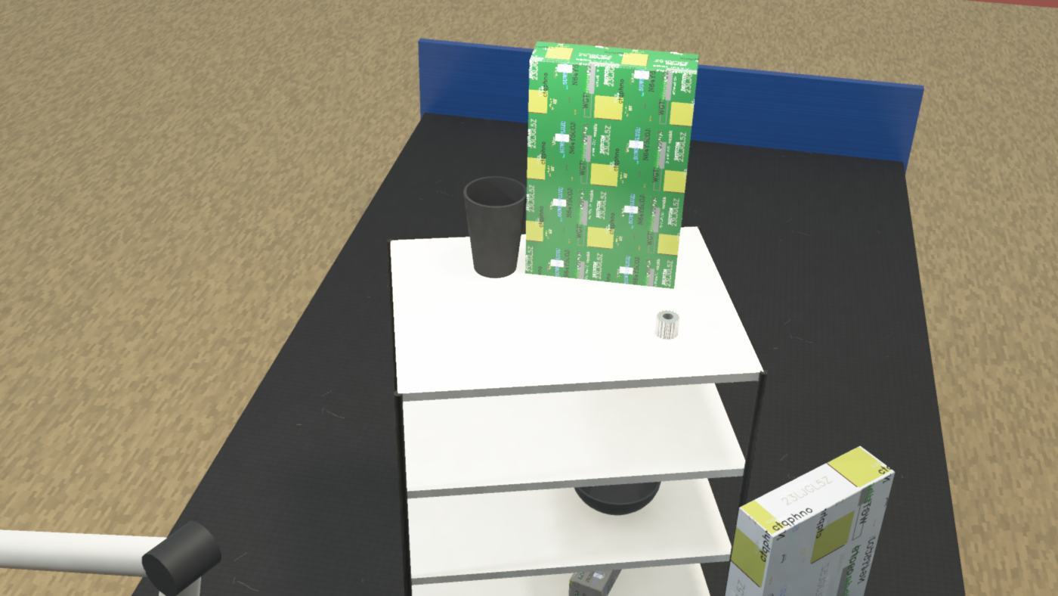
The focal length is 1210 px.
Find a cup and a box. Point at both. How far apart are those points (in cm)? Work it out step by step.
Cup: pixel (495, 224), depth ≈ 142.0 cm
Box: pixel (607, 162), depth ≈ 138.0 cm
Offset across the image ≈ 14.7 cm
Depth offset = 142.0 - 138.0 = 4.0 cm
Distance = √(offset across the image² + depth offset²) = √(14.7² + 4.0²) = 15.2 cm
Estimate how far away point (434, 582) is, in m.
1.452
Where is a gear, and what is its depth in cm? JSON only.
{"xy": [666, 324], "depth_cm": 136.5}
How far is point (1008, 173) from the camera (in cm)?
408.5
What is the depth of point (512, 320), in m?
1.401
